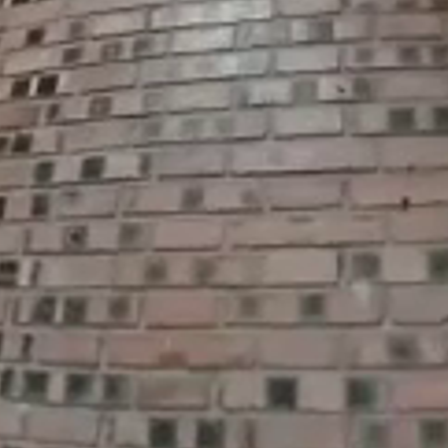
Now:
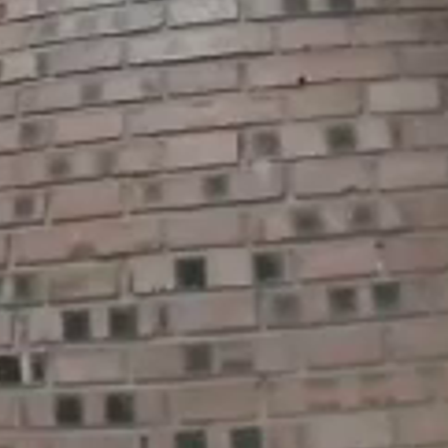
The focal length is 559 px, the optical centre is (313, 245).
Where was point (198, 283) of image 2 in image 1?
[288, 403]
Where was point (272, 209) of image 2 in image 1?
[368, 333]
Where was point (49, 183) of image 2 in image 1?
[146, 287]
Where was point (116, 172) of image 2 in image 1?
[213, 282]
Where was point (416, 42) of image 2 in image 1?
out of view
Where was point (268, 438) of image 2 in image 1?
out of view
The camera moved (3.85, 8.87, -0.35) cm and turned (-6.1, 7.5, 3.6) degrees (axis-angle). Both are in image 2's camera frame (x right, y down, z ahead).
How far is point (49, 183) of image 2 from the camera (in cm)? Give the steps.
Same point in image 1: (146, 287)
Lens distortion: too large to triangulate
Estimated depth ~ 78.7 cm
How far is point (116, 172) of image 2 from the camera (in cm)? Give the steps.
Same point in image 1: (213, 282)
Lens distortion: too large to triangulate
Estimated depth ~ 78.9 cm
